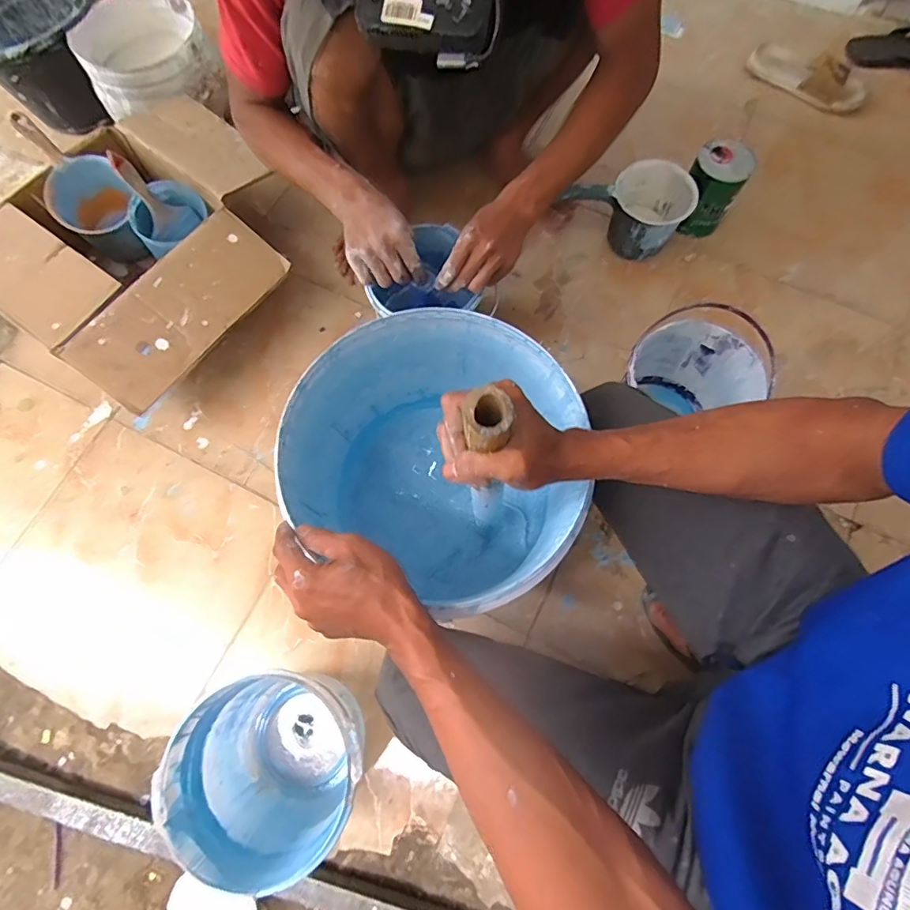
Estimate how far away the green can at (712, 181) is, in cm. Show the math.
Edges: (740, 141), (679, 233)
Actual size ≈ 20.8 cm
Size in the image = √((740 - 679)² + (233 - 141)²) = 110 px
Focal length ≈ 500 px
Distance = focal length × actual size / size in the image = 500 × 20.8 / 110 = 94.5 cm
